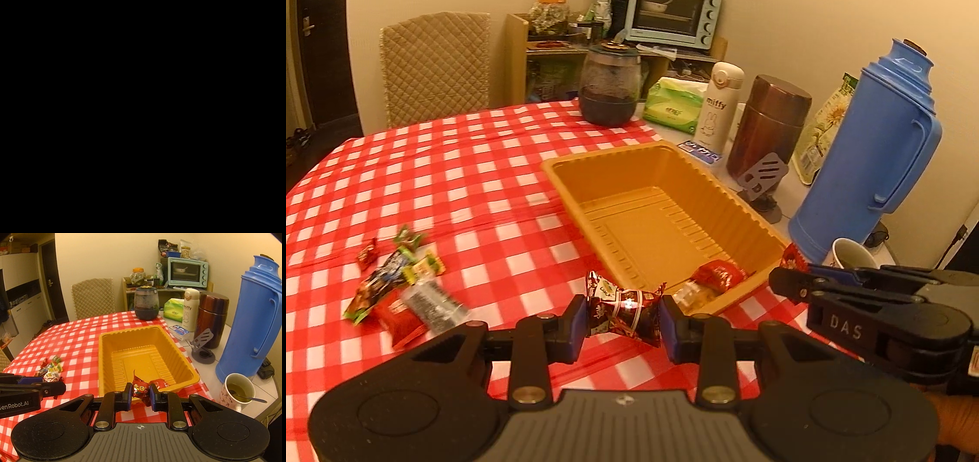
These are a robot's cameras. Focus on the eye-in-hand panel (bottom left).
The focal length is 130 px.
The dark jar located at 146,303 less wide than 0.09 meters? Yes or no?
no

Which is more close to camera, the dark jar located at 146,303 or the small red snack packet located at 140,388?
Should be the small red snack packet.

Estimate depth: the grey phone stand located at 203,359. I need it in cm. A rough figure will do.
About 40 centimeters from the camera.

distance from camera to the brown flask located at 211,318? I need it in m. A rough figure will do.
It's 0.38 meters away.

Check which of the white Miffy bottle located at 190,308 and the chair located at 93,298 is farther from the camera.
It would be the chair.

